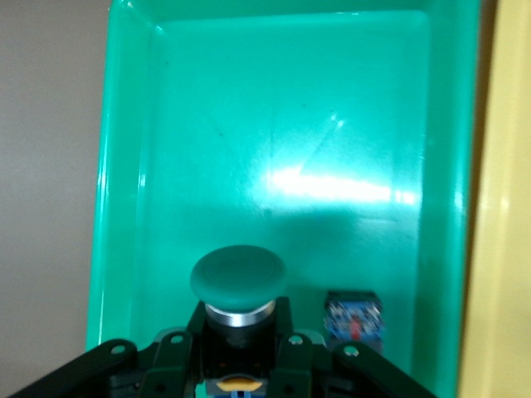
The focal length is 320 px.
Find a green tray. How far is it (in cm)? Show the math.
Position in the image: (299, 128)
Opposite edges: (98, 174), (468, 199)
Size in the image = √((468 - 98)² + (199 - 174)²) = 371 px
Actual size ≈ 24.9 cm
Depth = focal length × actual size / size in the image = 320 × 24.9 / 371 = 21.5 cm
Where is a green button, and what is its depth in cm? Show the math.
Position in the image: (236, 278)
Opposite edges: (191, 278), (285, 278)
Size in the image = 285 - 191 = 94 px
Actual size ≈ 3.9 cm
Depth = focal length × actual size / size in the image = 320 × 3.9 / 94 = 13.3 cm
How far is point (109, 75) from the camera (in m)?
0.231
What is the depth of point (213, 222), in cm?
24.5
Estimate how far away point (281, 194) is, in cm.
23.6
